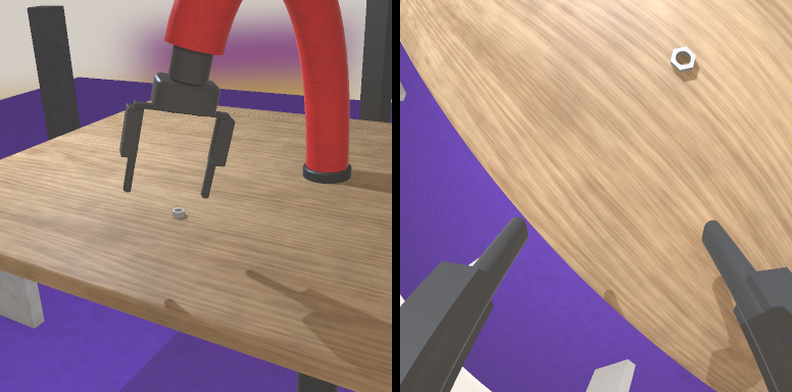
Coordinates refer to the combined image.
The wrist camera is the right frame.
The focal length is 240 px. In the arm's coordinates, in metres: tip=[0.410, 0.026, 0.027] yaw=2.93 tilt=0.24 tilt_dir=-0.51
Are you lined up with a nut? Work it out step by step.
Nut: pixel (682, 52)
Where the gripper would land: (639, 190)
Error right in the image ≈ 0.037 m
Error up in the image ≈ 0.124 m
Image right, in the arm's axes = (cos(yaw), sin(yaw)) = (cos(2.93), sin(2.93)) = (-0.978, 0.210)
Image up, in the arm's axes = (-sin(yaw), cos(yaw)) = (-0.210, -0.978)
Move = error right · image right + error up · image up = 0.037 · (-0.978, 0.210) + 0.124 · (-0.210, -0.978) = (-0.062, -0.114) m
Target = tip + move = (0.410, 0.026) + (-0.062, -0.114) = (0.348, -0.088) m
Length of the move = √((-0.062)² + (-0.114)²) = 0.130 m
Lined up (within 0.02 m)? 0.130 ≥ 0.02, so no
